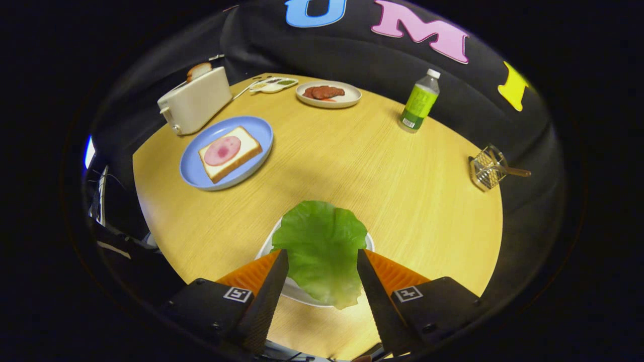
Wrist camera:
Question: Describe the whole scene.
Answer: A fisheye view shows a light wooden table against dark fabric with large colorful letters on it. A toaster, plates of food, a bottle and a wire basket are spread around the table. In the foreground, two gripper fingers are on either side of a lettuce leaf on a white plate.

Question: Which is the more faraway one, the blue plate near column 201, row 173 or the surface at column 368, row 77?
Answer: surface at column 368, row 77

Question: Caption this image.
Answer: A gripper reaches toward a green lettuce leaf on a white plate, on a wooden table set with sandwich ingredients and a toaster.

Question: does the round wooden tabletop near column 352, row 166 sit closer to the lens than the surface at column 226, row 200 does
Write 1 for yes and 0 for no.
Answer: 0

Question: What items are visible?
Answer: There is a toaster, a blue plate with bread and a pink round slice, a white divided dish, a plate of reddish-brown food, a bottle with a green label, a wire basket, a lettuce leaf on a white plate, and gripper fingers.

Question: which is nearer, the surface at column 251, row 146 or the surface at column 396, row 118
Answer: surface at column 251, row 146

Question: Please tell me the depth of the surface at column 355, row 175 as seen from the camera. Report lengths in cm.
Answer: 28.4

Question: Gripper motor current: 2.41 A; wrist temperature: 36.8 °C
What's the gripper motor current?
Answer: The gripper motor current is 2.41 A.

